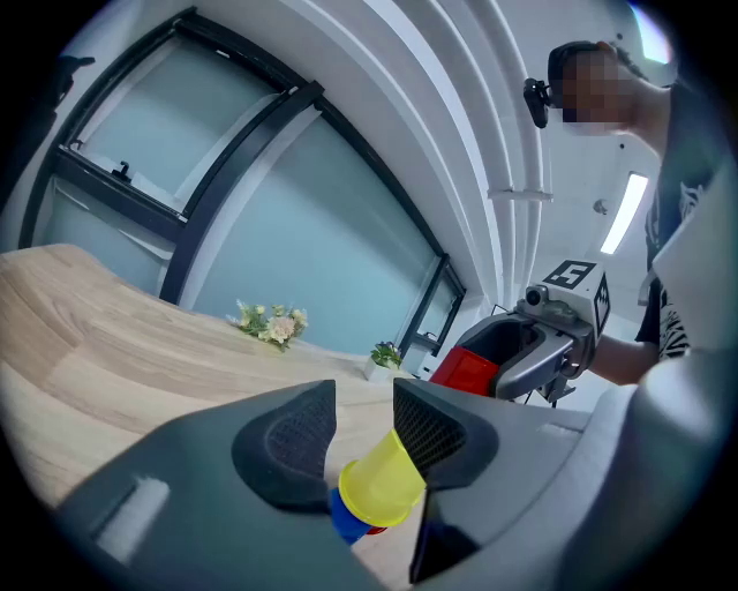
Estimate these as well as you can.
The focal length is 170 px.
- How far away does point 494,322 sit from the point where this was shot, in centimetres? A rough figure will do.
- 18 centimetres
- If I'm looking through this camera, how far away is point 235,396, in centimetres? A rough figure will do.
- 21 centimetres
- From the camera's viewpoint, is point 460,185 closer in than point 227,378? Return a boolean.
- false
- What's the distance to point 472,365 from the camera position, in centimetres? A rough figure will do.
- 12 centimetres
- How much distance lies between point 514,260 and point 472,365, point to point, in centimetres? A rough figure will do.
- 205 centimetres
